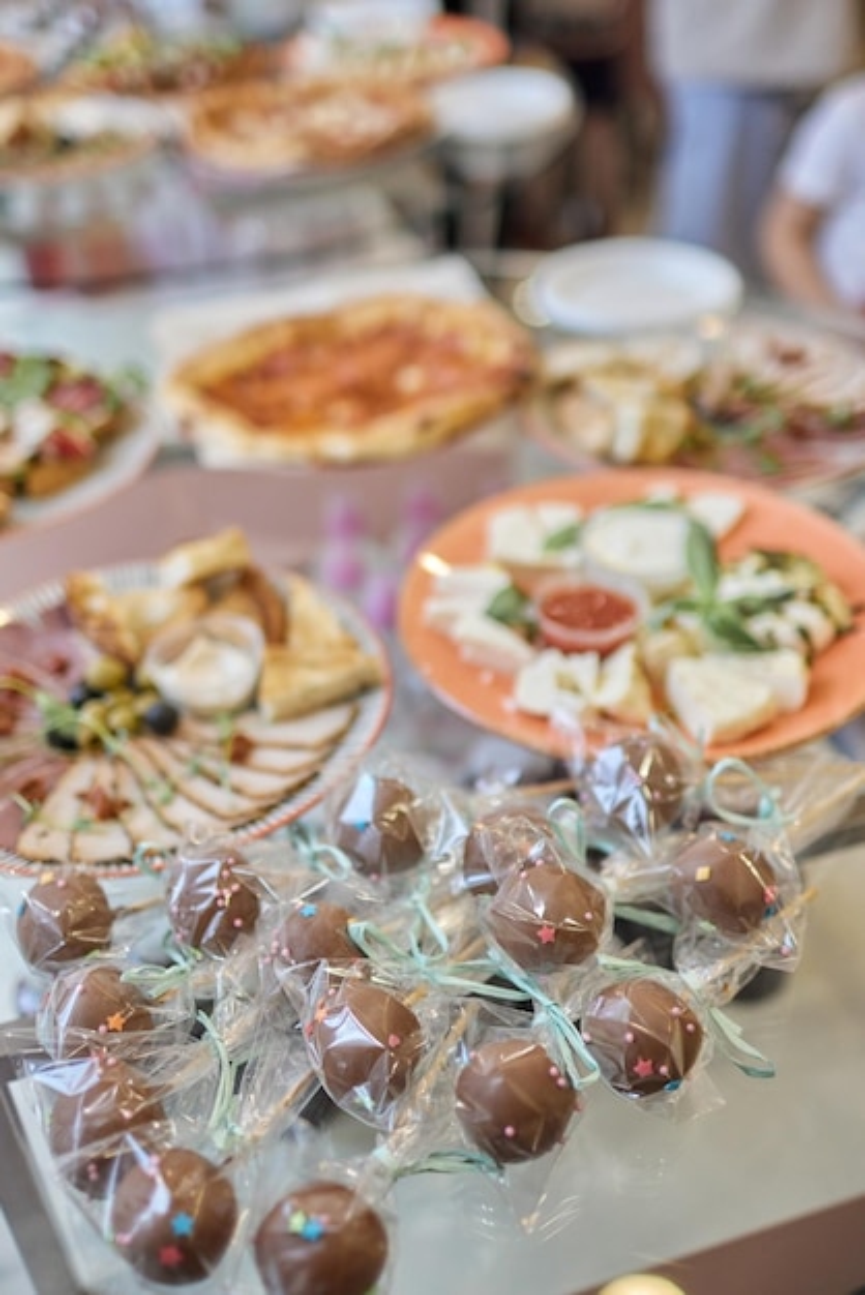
Q: In actual size, not how it looks in the picture, is the pizza with tomato sauce located at column 352, row 381 or the sliced meat located at column 280, row 731 bigger?
1. the sliced meat 2. the pizza with tomato sauce
A: 2.
Q: Give me a length estimate for the white plate located at column 634, row 286.
1. 0.6 feet 2. 0.9 feet
A: 1.
Q: What's the length of the vector from the pizza with tomato sauce located at column 352, row 381 to the sliced meat located at column 280, row 731?
1. 0.8 feet 2. 3.2 feet 3. 1.6 feet
A: 3.
Q: the depth at the white plate located at column 634, row 286?
1. 2.8 feet 2. 5.8 feet
A: 2.
